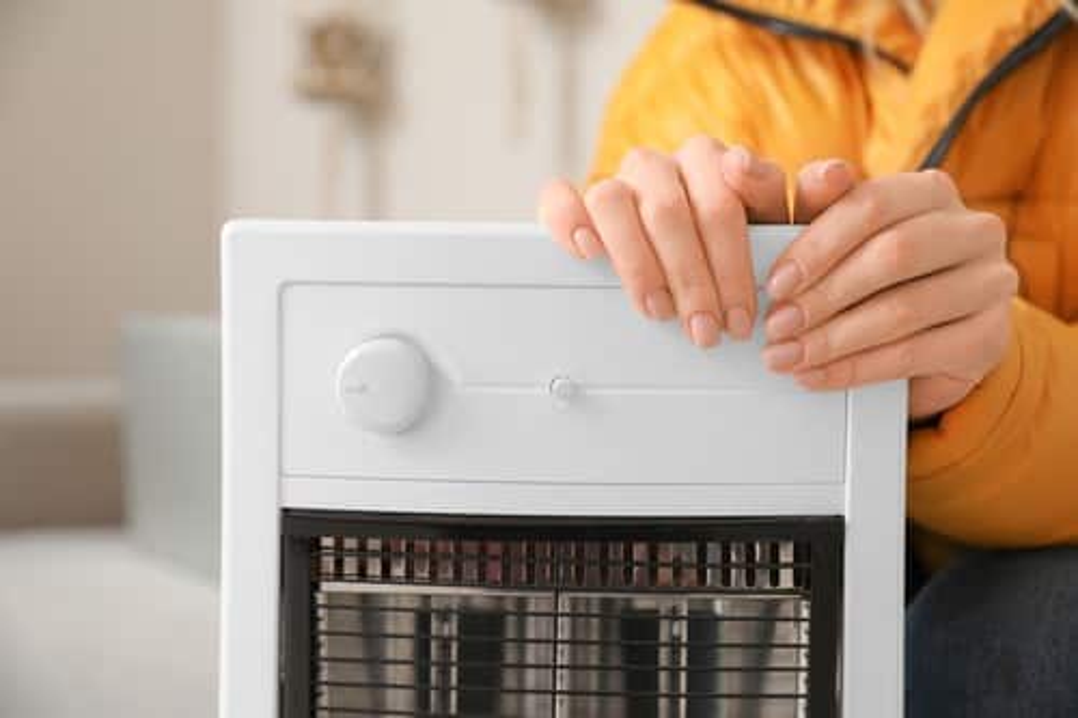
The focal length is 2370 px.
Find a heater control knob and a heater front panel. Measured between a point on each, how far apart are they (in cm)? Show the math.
Heater control knob: at (384, 384), depth ≈ 92.2 cm
Heater front panel: at (544, 393), depth ≈ 92.9 cm
Offset across the image ≈ 6.2 cm
Depth offset = 92.9 − 92.2 = 0.7 cm
Distance = √(offset across the image² + depth offset²) = √(6.2² + 0.7²) = 6.2 cm
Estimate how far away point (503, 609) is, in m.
0.939
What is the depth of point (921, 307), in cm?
93.1
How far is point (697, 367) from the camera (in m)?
0.929
